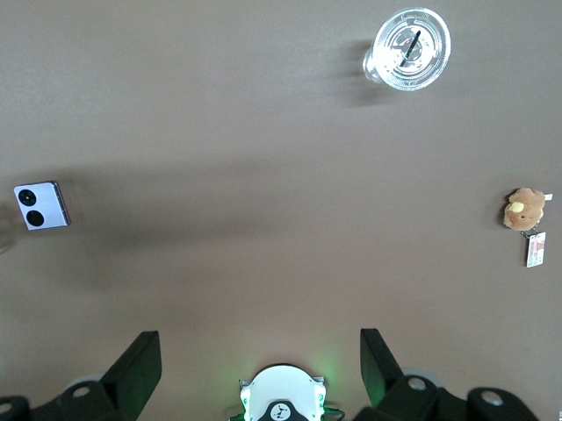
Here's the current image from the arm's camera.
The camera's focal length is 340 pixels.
Q: How broad is the lavender phone?
A) 8 centimetres B) 5 centimetres
A: A) 8 centimetres
Q: what depth is the tag at
A) 32 centimetres B) 65 centimetres C) 16 centimetres D) 8 centimetres
A: B) 65 centimetres
Q: The lavender phone or the straw: which one is farther away from the camera?
A) the straw B) the lavender phone
A: B) the lavender phone
